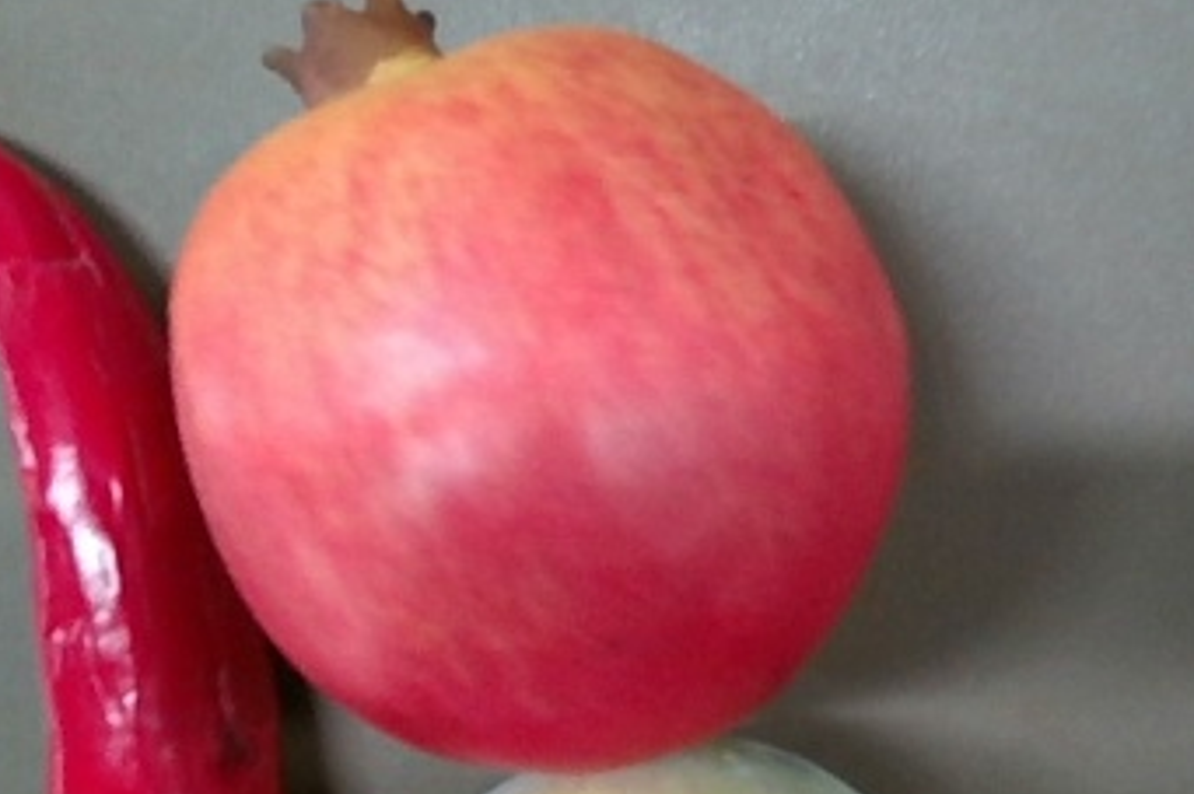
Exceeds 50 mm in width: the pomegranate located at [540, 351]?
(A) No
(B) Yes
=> (B)
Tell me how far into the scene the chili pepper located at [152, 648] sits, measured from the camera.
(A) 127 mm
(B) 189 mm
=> (B)
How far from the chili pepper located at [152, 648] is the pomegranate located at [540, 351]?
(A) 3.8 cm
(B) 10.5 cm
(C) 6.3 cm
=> (B)
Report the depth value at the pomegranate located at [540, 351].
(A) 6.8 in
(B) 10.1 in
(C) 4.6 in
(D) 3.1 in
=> (C)
